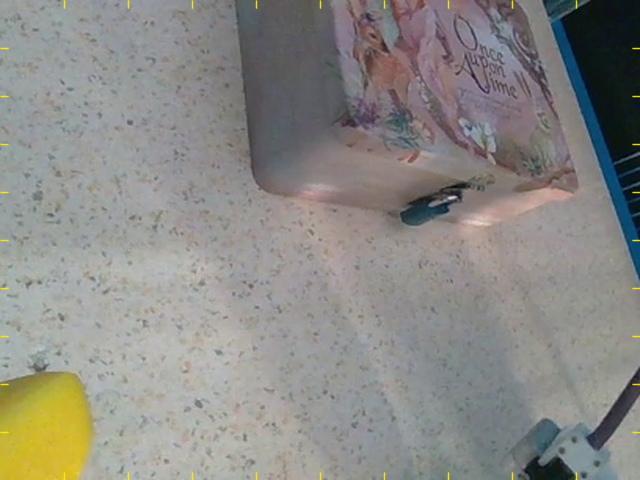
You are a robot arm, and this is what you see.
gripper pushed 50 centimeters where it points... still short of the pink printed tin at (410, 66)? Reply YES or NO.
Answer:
NO
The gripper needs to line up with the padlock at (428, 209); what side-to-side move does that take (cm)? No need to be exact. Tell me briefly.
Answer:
3 centimeters right, approximately.
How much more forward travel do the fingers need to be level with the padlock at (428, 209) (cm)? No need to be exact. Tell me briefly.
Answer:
29 centimeters more.
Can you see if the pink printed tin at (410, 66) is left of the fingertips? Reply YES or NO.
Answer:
NO
